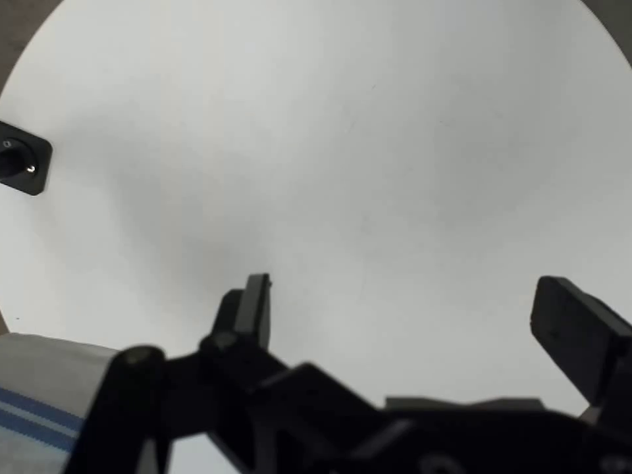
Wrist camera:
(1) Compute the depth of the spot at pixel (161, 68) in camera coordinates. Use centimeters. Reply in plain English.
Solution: About 56.9 centimeters.
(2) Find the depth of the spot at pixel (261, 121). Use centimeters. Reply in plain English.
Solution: I'd say 58.4 centimeters.
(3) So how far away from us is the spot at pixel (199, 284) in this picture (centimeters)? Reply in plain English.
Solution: Maybe 66.9 centimeters.
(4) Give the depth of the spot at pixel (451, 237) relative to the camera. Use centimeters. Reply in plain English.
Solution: That's 61.4 centimeters.
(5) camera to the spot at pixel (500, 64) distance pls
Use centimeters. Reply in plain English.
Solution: The camera is 54.0 centimeters from the spot at pixel (500, 64).
